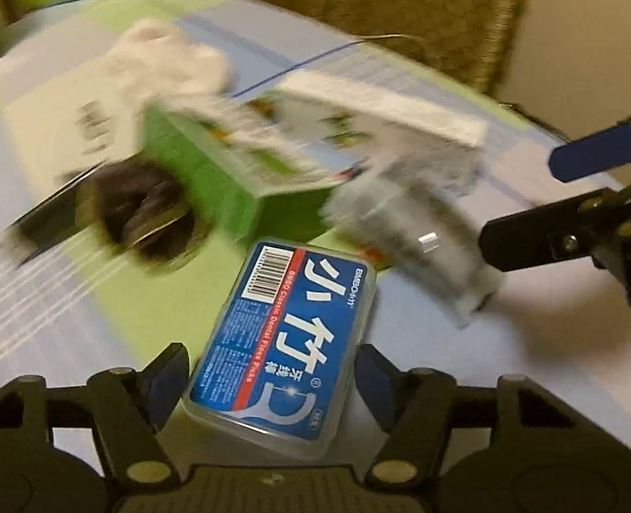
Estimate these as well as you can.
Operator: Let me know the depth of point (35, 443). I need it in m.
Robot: 0.057 m
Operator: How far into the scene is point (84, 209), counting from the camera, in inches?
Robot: 7.3 in
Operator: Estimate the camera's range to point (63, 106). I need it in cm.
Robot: 29.1 cm
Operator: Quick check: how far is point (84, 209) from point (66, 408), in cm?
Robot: 13.6 cm
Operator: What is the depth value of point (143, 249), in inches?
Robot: 7.5 in
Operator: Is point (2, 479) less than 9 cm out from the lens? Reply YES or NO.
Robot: YES
